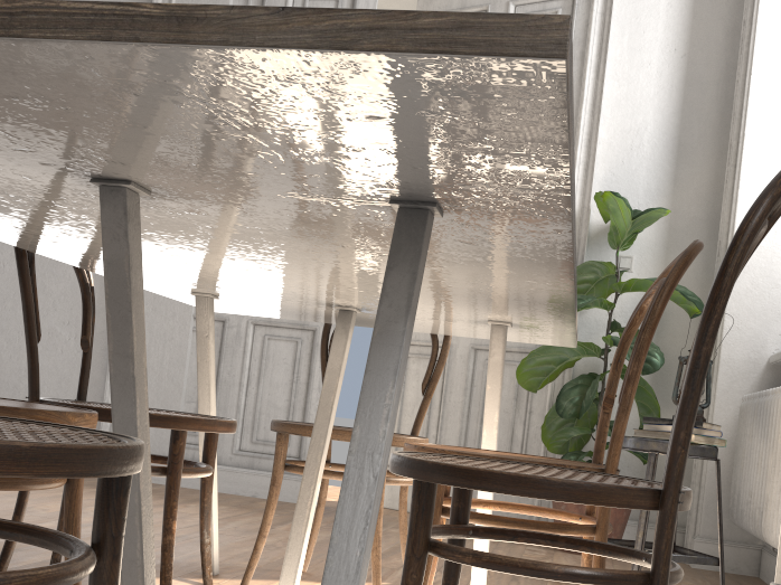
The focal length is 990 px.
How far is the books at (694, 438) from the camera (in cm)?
341.7
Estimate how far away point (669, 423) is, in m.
3.39
